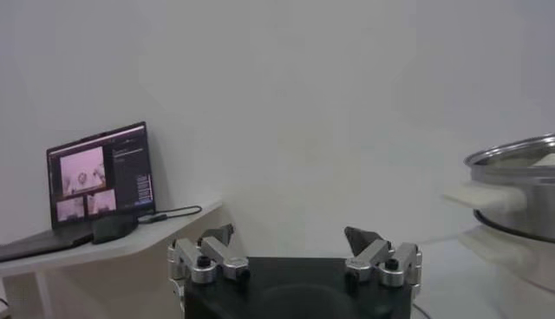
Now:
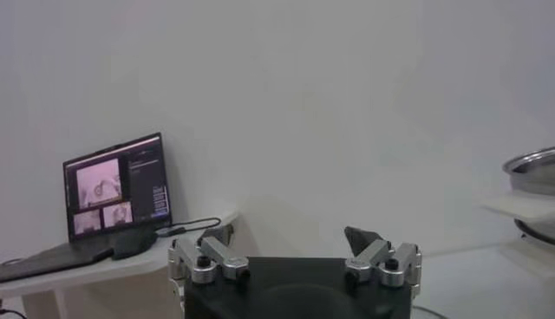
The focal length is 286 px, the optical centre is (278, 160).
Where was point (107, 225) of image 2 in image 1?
[90, 213]
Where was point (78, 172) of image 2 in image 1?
[62, 159]
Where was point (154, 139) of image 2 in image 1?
[139, 128]
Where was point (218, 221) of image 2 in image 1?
[200, 209]
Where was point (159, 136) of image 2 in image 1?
[143, 125]
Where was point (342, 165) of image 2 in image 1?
[322, 157]
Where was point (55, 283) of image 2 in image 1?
[35, 265]
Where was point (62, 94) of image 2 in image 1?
[46, 81]
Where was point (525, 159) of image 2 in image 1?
[486, 153]
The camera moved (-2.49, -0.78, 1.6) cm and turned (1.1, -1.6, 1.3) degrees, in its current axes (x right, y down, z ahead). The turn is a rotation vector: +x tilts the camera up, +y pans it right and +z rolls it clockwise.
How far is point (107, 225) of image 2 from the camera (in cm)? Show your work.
Same point in image 1: (90, 213)
Lens distortion: small
With the camera's turn undone = (90, 213) rotated by (-1.1, 1.6, -1.3) degrees = (102, 222)
Disparity in x = 102 - 107 = -5 px, too small to triangulate
Depth ~ 82.3 cm
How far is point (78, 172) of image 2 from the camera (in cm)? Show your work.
Same point in image 1: (62, 159)
Lens distortion: small
With the camera's turn undone = (62, 159) rotated by (-1.1, 1.6, -1.3) degrees = (74, 169)
Disparity in x = 74 - 78 = -4 px, too small to triangulate
Depth ~ 88.1 cm
